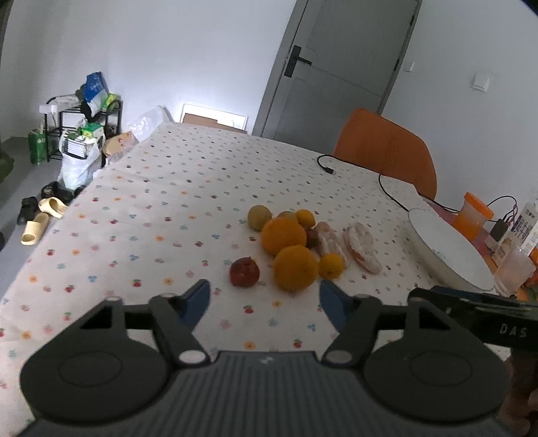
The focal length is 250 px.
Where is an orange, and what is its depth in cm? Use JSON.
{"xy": [281, 232], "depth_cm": 22.6}
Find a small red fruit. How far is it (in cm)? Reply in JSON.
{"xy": [243, 270], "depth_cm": 19.7}
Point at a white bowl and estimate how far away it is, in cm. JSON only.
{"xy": [447, 252], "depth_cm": 37.4}
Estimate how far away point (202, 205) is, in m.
0.277
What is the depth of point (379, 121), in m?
0.776
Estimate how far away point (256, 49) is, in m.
1.338
